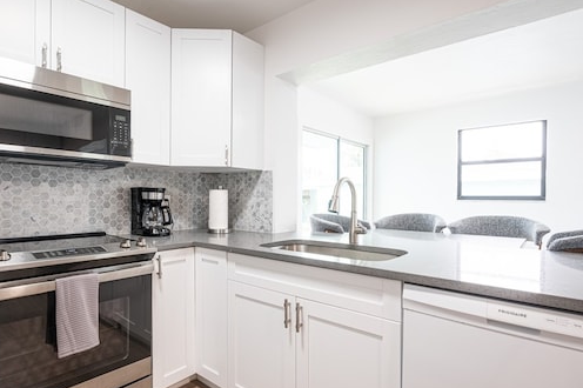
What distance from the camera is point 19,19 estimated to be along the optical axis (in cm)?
144

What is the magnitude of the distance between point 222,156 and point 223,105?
35 cm

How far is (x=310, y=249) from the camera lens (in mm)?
2131

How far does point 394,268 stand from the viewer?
4.12 ft

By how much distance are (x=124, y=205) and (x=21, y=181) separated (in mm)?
603

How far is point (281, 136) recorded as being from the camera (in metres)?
2.45

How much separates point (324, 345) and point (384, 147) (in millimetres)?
4824

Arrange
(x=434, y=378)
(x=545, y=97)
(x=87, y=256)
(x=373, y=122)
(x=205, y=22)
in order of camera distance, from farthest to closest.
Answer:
(x=373, y=122), (x=545, y=97), (x=205, y=22), (x=87, y=256), (x=434, y=378)

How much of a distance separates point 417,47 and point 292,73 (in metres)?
0.81

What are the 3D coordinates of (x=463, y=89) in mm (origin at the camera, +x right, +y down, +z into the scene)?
(2167, -1319, 4396)

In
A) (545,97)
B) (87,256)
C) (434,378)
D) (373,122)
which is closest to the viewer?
(434,378)

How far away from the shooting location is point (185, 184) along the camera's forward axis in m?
2.59

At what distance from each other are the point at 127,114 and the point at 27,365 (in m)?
1.29

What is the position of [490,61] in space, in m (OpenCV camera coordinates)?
(1.95, -1.30, 3.45)

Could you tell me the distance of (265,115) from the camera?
2450mm

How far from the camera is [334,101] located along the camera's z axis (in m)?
4.76

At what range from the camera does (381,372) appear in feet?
4.14

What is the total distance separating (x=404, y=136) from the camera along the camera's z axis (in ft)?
18.3

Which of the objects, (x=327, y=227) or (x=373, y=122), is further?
(x=373, y=122)

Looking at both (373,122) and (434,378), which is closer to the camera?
(434,378)

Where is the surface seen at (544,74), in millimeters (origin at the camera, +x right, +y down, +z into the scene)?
(2815, -1333, 3959)

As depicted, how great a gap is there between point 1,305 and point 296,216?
1.86m
